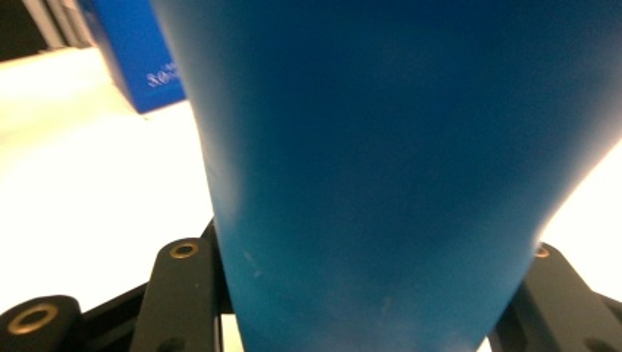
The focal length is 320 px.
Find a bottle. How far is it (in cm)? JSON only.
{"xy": [382, 160], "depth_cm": 4.3}
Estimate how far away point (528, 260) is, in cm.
6.1
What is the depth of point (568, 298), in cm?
6.3
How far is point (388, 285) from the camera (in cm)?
5.7
